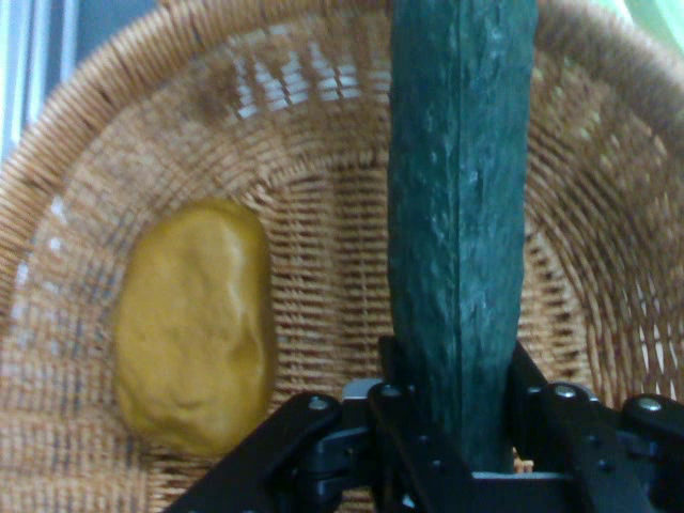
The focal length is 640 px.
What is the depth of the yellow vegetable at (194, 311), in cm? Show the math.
Actual span ≈ 8.7 cm
Opposite edges: (192, 206), (197, 455)
Span in pixels = √((197 - 192)² + (455 - 206)²) = 249 px
Distance from the camera = focal length · actual span / span in pixels = 640 · 8.7 / 249 = 22.4 cm
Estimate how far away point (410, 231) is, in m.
0.15
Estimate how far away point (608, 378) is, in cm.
24.1
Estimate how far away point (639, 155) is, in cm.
22.0
